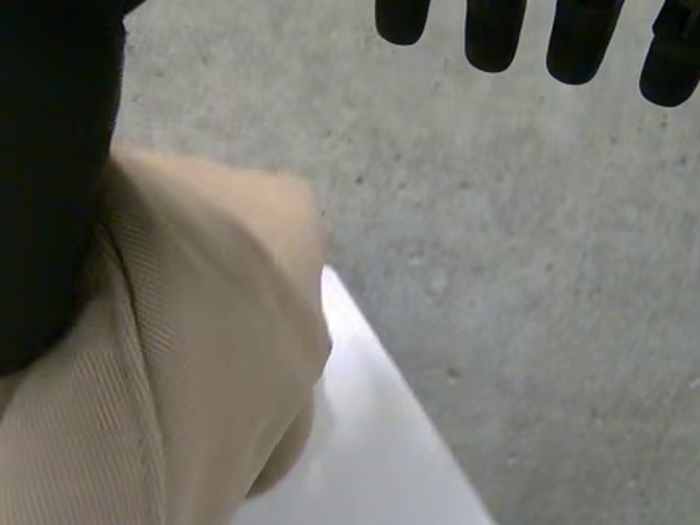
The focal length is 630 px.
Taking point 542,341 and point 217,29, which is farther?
point 542,341

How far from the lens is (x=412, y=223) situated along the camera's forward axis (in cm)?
53.0

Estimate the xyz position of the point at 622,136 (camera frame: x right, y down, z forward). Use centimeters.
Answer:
(23.6, -10.9, 54.4)

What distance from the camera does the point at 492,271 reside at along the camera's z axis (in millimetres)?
554

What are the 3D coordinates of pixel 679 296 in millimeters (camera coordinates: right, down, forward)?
(319, 33, 595)

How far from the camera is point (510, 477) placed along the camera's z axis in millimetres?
613

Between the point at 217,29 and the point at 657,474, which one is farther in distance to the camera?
the point at 657,474

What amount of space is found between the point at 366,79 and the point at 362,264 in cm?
14.8

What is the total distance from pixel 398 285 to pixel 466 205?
0.293 ft

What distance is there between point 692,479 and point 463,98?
0.485 m

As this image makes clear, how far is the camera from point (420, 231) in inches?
20.99

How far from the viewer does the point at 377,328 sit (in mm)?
549

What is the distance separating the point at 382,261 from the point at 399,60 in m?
0.161

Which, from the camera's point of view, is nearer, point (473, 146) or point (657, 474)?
point (473, 146)

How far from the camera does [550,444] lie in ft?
2.006

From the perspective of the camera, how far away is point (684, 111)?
0.548 meters

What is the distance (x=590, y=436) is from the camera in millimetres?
618

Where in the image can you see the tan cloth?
(157, 428)
